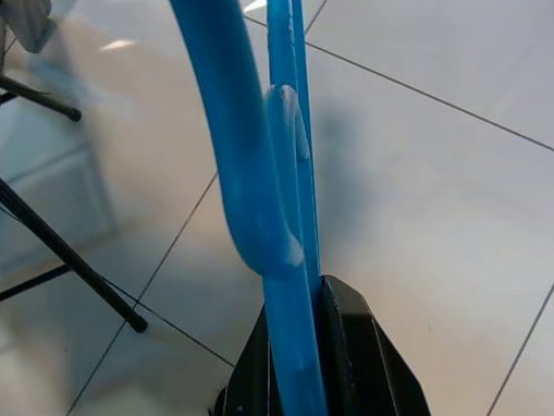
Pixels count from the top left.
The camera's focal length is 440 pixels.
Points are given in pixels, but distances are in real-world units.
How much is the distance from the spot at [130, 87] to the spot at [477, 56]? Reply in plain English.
The distance is about 64.7 centimeters.
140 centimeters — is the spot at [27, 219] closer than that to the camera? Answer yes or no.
Yes.
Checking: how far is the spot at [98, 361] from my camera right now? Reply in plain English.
The camera is 70.8 centimeters from the spot at [98, 361].
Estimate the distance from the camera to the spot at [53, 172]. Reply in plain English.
Maybe 83.5 centimeters.
